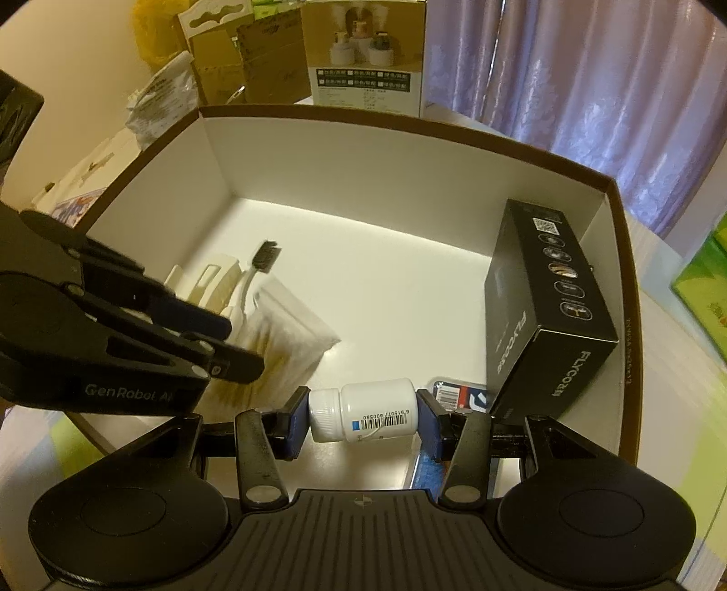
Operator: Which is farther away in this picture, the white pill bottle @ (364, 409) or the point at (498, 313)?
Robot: That's the point at (498, 313).
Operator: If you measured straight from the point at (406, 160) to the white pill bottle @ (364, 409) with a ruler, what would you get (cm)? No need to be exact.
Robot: Just about 18cm.
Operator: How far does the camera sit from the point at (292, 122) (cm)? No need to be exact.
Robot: About 23cm.
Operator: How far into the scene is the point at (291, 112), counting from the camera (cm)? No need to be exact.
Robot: The point at (291, 112) sits about 22cm away.
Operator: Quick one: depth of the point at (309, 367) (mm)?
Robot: Around 238mm.
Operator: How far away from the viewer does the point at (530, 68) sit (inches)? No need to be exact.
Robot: The camera is 33in from the point at (530, 68).
